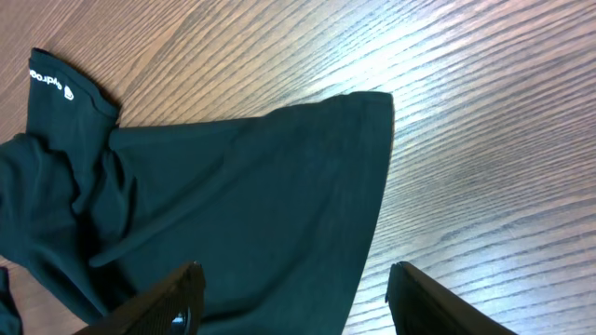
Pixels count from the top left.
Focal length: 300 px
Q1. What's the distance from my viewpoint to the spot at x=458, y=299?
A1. 6.7 cm.

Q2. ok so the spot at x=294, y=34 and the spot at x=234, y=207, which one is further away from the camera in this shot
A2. The spot at x=234, y=207.

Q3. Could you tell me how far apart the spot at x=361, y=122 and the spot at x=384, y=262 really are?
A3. 12.7 cm.

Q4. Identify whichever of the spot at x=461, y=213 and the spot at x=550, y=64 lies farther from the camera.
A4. The spot at x=461, y=213.

